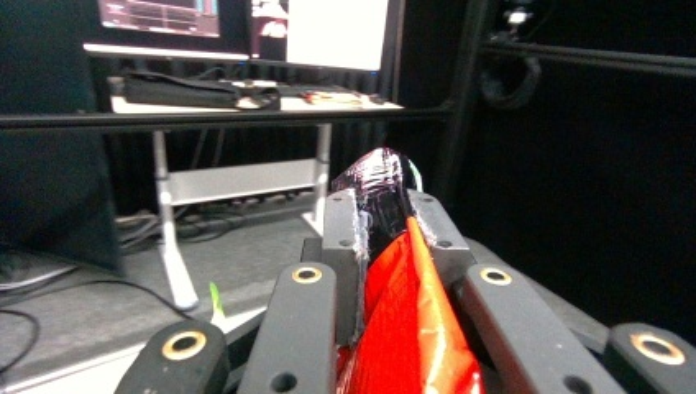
Q: Compute the depth difference, the point at (228, 250) minus the point at (506, 220).
Options: 15.7 cm | 26.7 cm
A: 26.7 cm
Q: Compute the depth difference, the point at (245, 201) minus the point at (631, 302).
Options: 181.8 cm | 103.1 cm
A: 103.1 cm
Q: How far from the camera would you say the point at (557, 48) is?
Options: 24.1 cm | 111.9 cm | 40.3 cm | 67.1 cm
A: 111.9 cm
Q: does the point at (621, 258) exceed 50 cm in distance from the camera
Options: Yes | No
A: Yes
Q: Report the depth value at the point at (609, 320).
Options: 117.3 cm | 79.9 cm
A: 117.3 cm
